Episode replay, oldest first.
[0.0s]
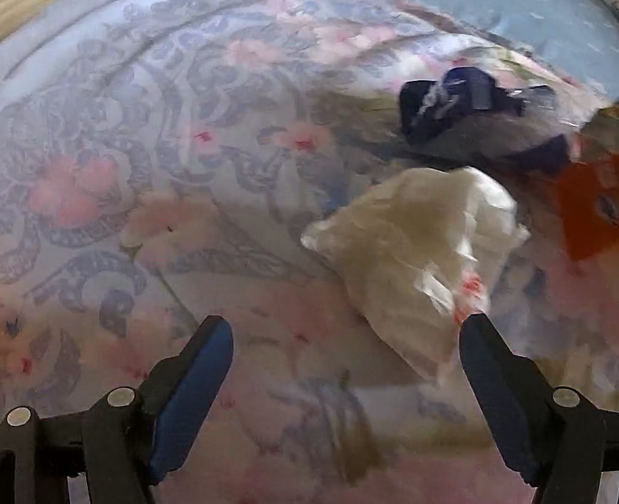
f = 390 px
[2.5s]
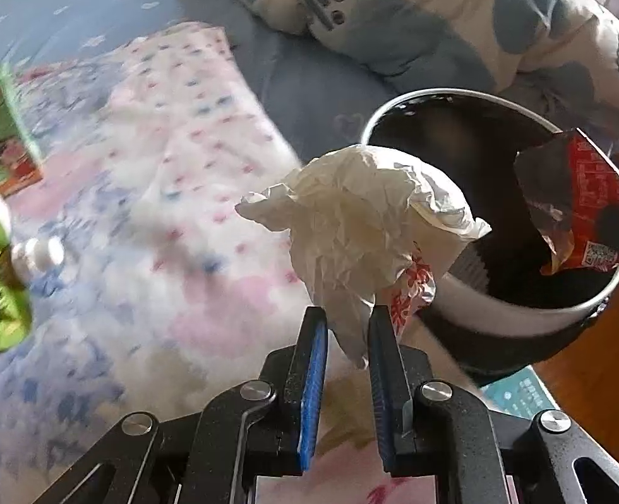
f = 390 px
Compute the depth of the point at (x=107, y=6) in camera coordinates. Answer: 604 mm
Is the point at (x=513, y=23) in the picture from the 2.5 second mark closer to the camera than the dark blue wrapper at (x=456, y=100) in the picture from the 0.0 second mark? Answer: no
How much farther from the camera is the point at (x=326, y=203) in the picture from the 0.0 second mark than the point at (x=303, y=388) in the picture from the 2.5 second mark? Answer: 92 mm
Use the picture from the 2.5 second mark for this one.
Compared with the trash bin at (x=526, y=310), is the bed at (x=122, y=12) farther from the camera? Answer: yes
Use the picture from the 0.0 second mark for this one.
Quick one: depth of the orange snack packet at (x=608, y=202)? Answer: 143 mm
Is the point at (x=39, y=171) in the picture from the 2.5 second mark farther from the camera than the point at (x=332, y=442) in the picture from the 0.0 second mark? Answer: yes
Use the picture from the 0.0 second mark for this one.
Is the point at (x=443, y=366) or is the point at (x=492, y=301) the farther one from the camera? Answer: the point at (x=492, y=301)
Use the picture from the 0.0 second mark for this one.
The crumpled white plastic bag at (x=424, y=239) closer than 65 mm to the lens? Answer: no
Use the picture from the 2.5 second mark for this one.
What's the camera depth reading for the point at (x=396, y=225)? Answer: 109 mm
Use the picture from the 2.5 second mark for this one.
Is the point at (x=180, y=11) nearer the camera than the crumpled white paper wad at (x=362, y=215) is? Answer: no
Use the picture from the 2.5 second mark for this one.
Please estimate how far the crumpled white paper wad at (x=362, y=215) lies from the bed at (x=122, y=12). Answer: 740 mm
